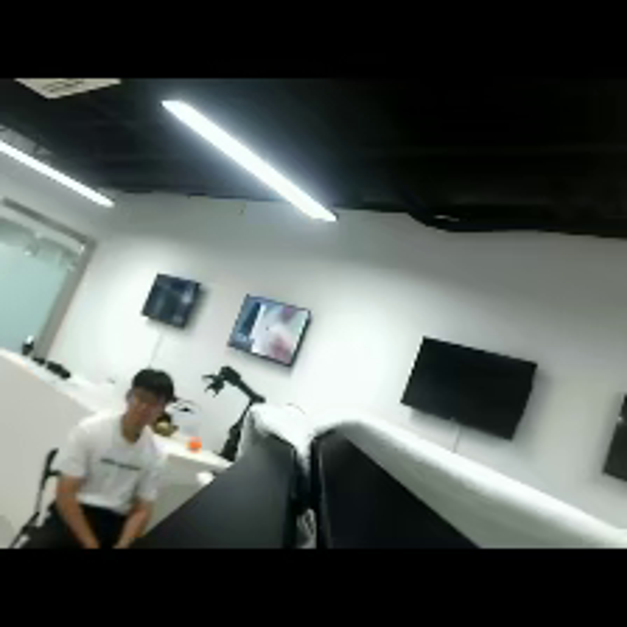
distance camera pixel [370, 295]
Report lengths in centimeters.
266.8

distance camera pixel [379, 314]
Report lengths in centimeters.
260.2

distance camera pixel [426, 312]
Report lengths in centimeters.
247.0

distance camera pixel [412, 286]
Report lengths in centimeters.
255.3

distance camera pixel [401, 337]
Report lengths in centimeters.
249.4

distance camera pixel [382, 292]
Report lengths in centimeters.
263.5

